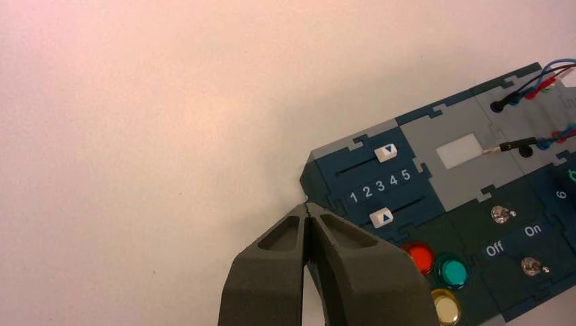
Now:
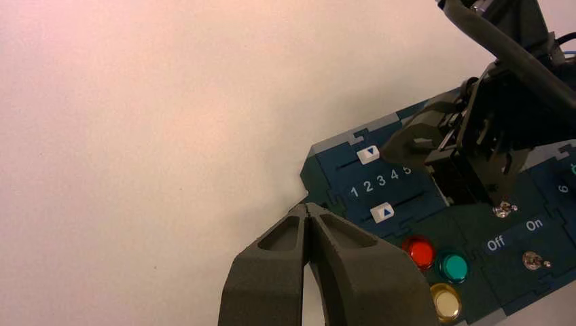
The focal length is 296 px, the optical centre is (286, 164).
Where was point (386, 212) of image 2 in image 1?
[385, 217]
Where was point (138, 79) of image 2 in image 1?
[138, 83]
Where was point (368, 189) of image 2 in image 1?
[367, 194]
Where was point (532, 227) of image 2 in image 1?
[530, 233]
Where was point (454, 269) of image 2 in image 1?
[454, 274]
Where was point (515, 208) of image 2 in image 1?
[513, 213]
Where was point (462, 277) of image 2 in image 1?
[461, 282]
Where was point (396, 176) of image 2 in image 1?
[395, 182]
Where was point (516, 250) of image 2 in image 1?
[515, 255]
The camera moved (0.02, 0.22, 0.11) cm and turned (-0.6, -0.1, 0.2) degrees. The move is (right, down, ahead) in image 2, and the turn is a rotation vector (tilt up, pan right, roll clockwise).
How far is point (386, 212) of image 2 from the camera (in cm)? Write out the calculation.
Match in image 1: (385, 217)
Lens distortion: small
Without the rotation = (385, 217) rotated by (0.6, 0.1, -0.2) degrees = (386, 213)
Parallax in y = 213 − 212 = 1 px, too small to triangulate
Depth by eye ≈ 26.9 cm
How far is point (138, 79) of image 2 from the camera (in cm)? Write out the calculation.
Match in image 1: (138, 83)
Lens distortion: small
Without the rotation = (138, 83) rotated by (0.6, 0.1, -0.2) degrees = (138, 80)
Parallax in y = 80 − 79 = 1 px, too small to triangulate
Depth by eye ≈ 39.6 cm
